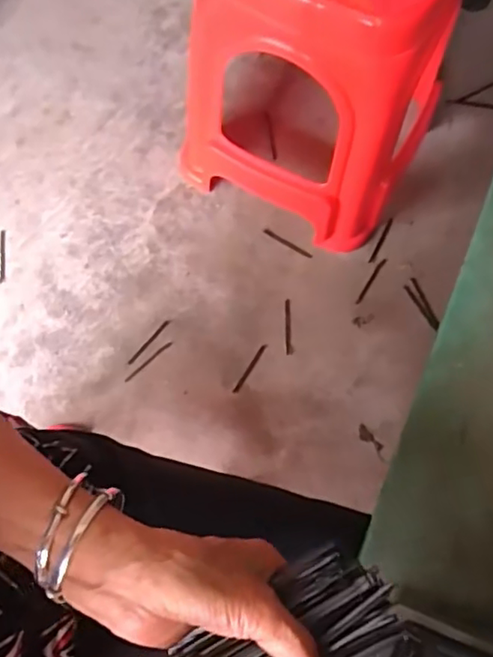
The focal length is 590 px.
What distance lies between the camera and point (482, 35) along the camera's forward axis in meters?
1.21

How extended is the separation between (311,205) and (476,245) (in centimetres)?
57.9

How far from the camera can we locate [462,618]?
1.326 feet

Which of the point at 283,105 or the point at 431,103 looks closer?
the point at 431,103

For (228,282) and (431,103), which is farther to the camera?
(228,282)

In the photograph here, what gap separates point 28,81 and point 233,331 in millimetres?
654

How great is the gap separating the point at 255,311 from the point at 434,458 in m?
0.67

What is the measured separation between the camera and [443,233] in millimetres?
1109

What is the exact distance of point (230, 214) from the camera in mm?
1141

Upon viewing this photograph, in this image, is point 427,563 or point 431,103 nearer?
point 427,563

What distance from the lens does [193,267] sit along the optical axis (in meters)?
1.11

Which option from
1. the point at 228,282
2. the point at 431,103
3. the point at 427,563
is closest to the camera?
the point at 427,563

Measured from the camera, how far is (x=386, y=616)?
12.14 inches

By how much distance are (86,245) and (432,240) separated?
0.64m

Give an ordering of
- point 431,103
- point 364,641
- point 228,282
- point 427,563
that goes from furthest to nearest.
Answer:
point 228,282, point 431,103, point 427,563, point 364,641

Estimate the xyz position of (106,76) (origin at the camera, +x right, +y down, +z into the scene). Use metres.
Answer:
(-0.276, -0.493, 1.213)

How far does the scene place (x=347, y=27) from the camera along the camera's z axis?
71.4cm

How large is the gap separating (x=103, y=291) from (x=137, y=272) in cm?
7.2

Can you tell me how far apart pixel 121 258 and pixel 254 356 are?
30.9cm

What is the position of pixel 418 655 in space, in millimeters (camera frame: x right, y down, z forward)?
(99, 188, 327)

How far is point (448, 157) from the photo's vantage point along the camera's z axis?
3.786ft

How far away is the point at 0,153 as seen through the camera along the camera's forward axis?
117.5 centimetres

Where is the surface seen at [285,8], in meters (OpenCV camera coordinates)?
(0.047, -0.381, 0.740)
